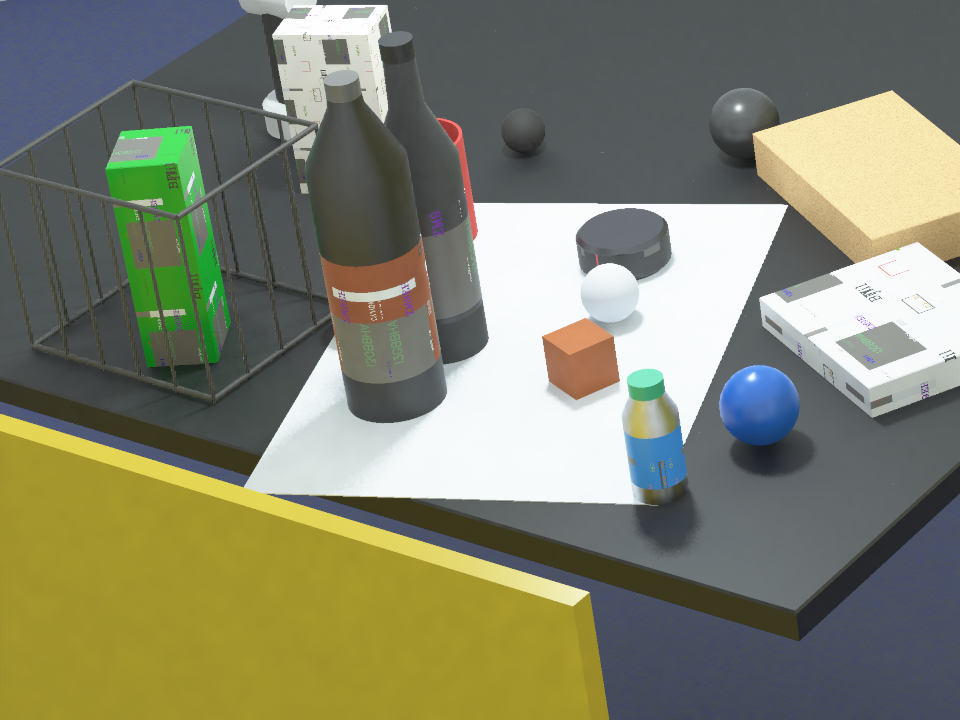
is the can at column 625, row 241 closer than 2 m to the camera no
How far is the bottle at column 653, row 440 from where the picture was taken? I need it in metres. 3.22
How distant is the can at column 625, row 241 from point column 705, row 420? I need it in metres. 0.28
